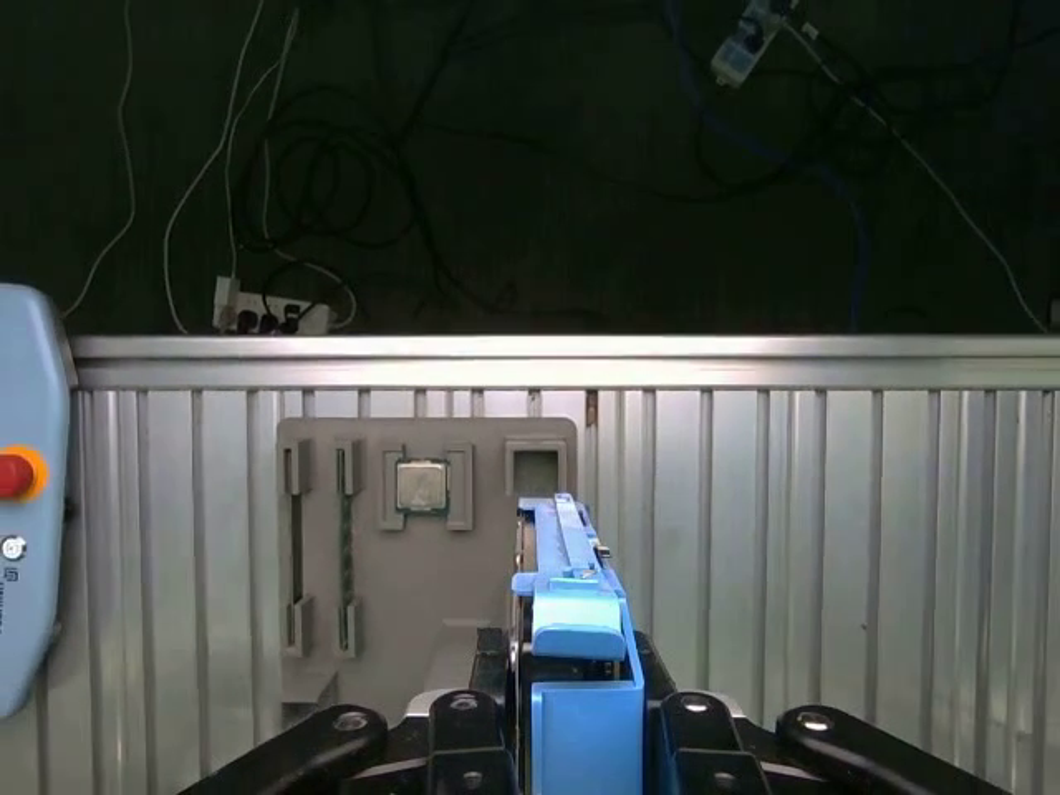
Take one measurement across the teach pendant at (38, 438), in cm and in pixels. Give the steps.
Physical size: about 25.7 cm
Opposite edges: (38, 292), (38, 671)
Apparent size = 671 - 292 = 379 px
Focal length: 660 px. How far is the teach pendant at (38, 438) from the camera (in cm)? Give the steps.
Distance = focal length * physical size / apparent size = 660 * 25.7 / 379 = 44.8 cm
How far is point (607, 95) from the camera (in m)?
1.28
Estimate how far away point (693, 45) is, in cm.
126.7
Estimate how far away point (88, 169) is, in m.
1.30
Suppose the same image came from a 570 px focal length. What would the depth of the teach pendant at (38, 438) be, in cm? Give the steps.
Distance = focal length * physical size / apparent size = 570 * 25.7 / 379 = 38.7 cm
